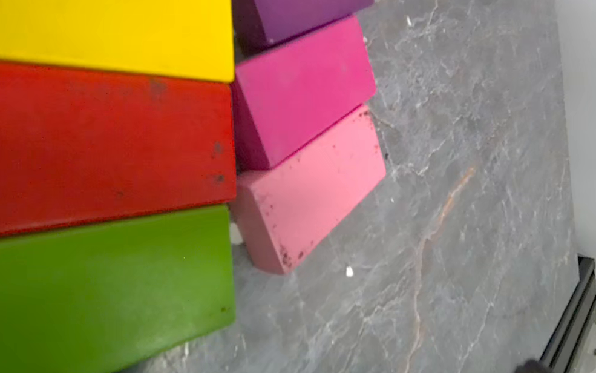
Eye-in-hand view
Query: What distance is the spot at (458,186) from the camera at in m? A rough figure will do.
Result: Approximately 0.23 metres
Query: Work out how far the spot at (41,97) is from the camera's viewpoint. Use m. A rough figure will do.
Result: Approximately 0.08 metres
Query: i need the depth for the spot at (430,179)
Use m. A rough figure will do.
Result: Approximately 0.21 metres
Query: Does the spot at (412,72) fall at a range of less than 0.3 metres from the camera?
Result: Yes
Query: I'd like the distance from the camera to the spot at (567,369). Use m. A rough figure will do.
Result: Approximately 0.38 metres
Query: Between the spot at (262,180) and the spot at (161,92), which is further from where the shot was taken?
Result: The spot at (262,180)
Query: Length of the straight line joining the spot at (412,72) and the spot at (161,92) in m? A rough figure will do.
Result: Approximately 0.14 metres
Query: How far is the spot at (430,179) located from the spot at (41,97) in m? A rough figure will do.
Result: Approximately 0.18 metres
